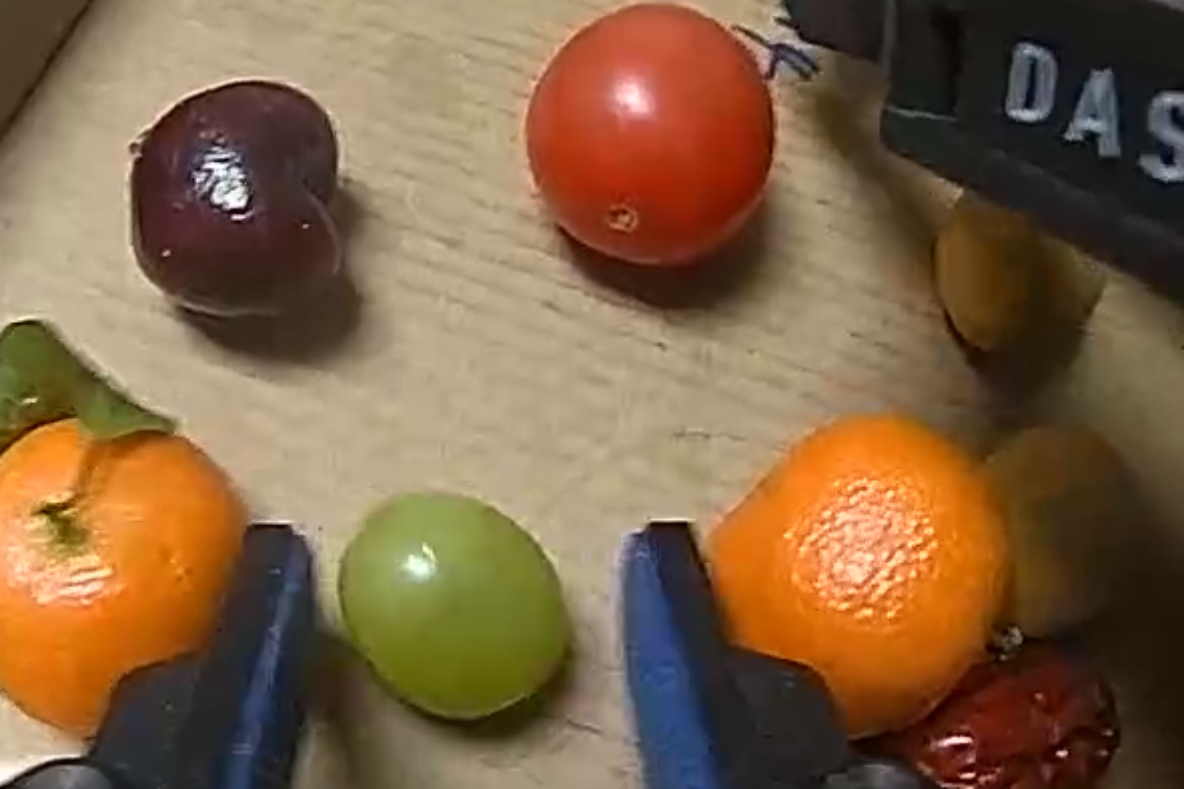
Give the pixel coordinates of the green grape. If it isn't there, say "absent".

(455, 601)

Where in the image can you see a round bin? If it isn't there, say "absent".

absent

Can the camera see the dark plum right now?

yes

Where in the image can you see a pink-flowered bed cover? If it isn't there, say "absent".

absent

